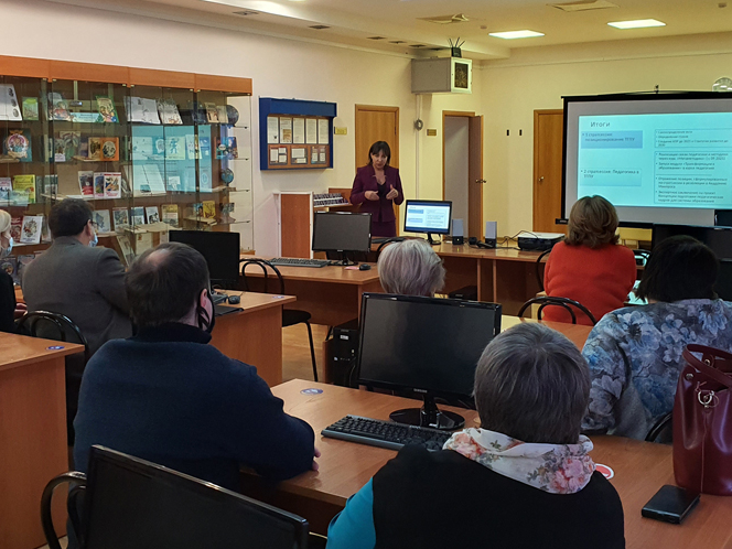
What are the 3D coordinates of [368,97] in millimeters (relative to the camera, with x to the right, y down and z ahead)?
(32, -2095, 9877)

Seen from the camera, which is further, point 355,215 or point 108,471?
point 355,215

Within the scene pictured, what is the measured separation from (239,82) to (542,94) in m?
5.46

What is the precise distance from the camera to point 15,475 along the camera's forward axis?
10.7 ft

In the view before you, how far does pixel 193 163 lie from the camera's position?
23.4 ft

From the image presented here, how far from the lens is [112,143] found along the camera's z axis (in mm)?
6396

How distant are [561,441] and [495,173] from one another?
11.0 m

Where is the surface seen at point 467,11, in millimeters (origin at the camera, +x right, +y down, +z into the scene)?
(995, -2566, 8150)

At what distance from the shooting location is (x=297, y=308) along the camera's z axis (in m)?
6.11

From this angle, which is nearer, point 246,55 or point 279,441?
point 279,441

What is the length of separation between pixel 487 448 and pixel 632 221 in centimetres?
817

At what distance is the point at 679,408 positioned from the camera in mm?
1942

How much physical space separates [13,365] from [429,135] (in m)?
8.39

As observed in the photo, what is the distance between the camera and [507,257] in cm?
651

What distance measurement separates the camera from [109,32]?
266 inches

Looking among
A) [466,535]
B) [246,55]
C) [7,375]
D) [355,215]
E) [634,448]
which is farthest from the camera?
[246,55]

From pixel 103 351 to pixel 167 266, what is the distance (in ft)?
0.84

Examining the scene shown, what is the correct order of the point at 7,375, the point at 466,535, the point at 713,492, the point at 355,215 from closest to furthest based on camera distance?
the point at 466,535
the point at 713,492
the point at 7,375
the point at 355,215

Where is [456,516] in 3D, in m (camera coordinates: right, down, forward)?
(0.14, 0.38, 1.31)

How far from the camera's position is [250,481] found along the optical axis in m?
2.19

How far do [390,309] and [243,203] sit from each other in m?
5.46

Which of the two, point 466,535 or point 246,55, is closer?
point 466,535

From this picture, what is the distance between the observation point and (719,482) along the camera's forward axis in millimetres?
1926
